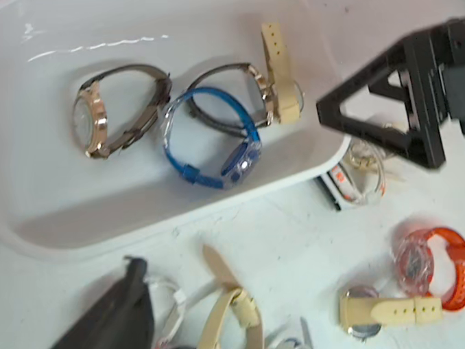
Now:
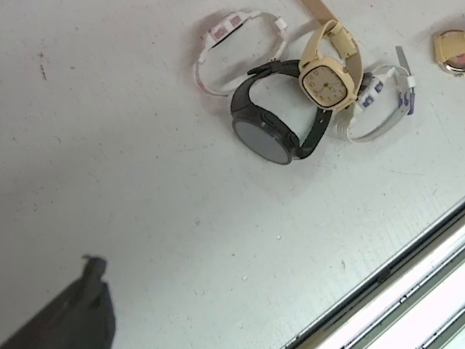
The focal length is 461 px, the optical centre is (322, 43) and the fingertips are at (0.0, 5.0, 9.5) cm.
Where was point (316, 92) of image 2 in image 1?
out of view
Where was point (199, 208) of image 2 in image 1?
out of view
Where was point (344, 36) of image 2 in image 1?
[247, 305]
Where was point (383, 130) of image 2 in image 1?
out of view
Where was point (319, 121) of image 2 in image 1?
out of view
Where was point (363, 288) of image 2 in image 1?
out of view
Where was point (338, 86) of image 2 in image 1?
out of view
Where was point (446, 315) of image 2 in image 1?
out of view
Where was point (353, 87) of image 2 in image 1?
out of view
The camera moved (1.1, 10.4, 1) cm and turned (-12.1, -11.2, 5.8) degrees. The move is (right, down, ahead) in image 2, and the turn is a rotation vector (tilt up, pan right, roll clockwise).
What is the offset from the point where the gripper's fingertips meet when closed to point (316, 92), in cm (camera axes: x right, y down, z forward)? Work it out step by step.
Match in image 1: out of view, so can't triangulate
Depth: about 30.8 cm
Right of the camera: about -0.4 cm
Down from the camera: about 3.0 cm
From the fingertips = (right, down, depth) - fingertips = (-0.4, 3.0, 30.8) - (0.0, 5.0, 9.5) = (-0.4, -2.0, 21.3) cm
Would closing now pinch that exact spot? no
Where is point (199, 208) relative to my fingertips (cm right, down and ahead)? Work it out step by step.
Match in image 1: out of view, so can't triangulate
Depth: about 29.1 cm
Right of the camera: about -7.7 cm
Down from the camera: about 9.7 cm
From the fingertips = (right, down, depth) - fingertips = (-7.7, 9.7, 29.1) - (0.0, 5.0, 9.5) = (-7.7, 4.7, 19.6) cm
Would closing now pinch that exact spot? no
